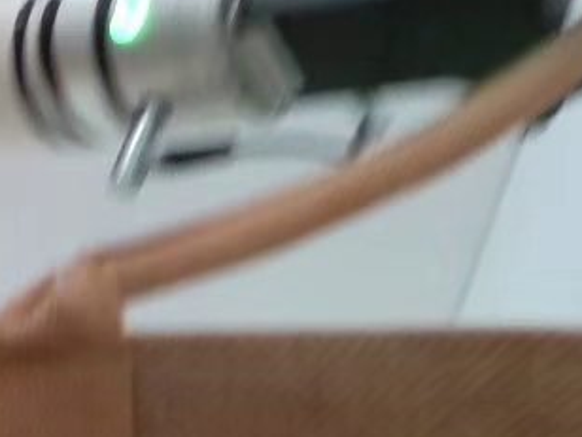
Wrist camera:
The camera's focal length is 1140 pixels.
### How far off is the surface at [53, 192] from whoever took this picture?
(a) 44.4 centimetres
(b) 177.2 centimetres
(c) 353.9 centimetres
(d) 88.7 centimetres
d

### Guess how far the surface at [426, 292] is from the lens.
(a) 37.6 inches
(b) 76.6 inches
a

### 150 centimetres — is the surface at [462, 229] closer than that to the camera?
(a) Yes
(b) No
a

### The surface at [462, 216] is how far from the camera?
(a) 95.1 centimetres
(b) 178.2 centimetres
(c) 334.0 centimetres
a

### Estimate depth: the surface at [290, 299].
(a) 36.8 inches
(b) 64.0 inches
a

